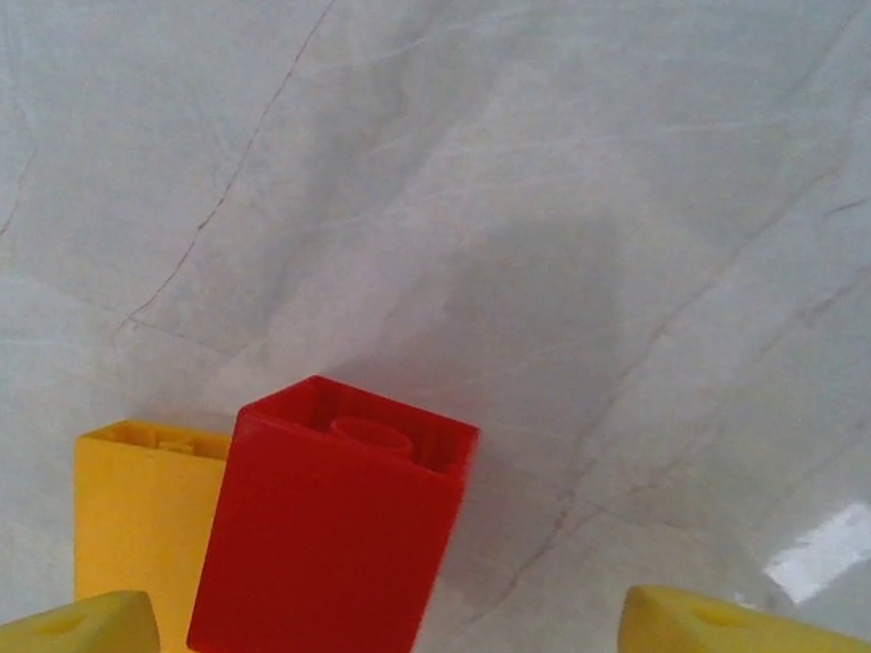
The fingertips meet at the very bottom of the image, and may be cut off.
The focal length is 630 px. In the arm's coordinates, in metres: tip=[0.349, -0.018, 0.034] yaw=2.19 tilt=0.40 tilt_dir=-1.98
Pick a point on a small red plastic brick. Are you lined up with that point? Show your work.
Small red plastic brick: pixel (334, 559)
Spot straight below the gripper: (386, 621)
Offset right in the picture ≈ -0.005 m
Offset up in the picture ≈ 0.013 m
Picture right, in the arm's axes = (cos(yaw), sin(yaw)) = (cos(2.19), sin(2.19)) = (-0.580, 0.814)
Picture up, in the arm's axes = (-sin(yaw), cos(yaw)) = (-0.814, -0.580)
Move = offset right × picture right + offset up × picture up = -0.005 × (-0.580, 0.814) + 0.013 × (-0.814, -0.580) = (-0.008, -0.012) m
Target = tip + move = (0.349, -0.018) + (-0.008, -0.012) = (0.341, -0.030) m
Distance to move = √((-0.008)² + (-0.012)²) = 0.014 m
Lined up (within 0.02 m)? 0.014 < 0.02, so yes
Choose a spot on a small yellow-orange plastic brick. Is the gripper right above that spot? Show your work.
Small yellow-orange plastic brick: pixel (136, 503)
Spot straight below the gripper: (386, 621)
Offset right in the picture ≈ -0.046 m
Offset up in the picture ≈ 0.013 m
Picture right, in the arm's axes = (cos(yaw), sin(yaw)) = (cos(2.19), sin(2.19)) = (-0.580, 0.814)
Picture up, in the arm's axes = (-sin(yaw), cos(yaw)) = (-0.814, -0.580)
Move = offset right × picture right + offset up × picture up = -0.046 × (-0.580, 0.814) + 0.013 × (-0.814, -0.580) = (0.016, -0.045) m
Target = tip + move = (0.349, -0.018) + (0.016, -0.045) = (0.365, -0.063) m
Distance to move = √(0.016² + (-0.045)²) = 0.048 m
Lined up (within 0.02 m)? 0.048 ≥ 0.02, so no
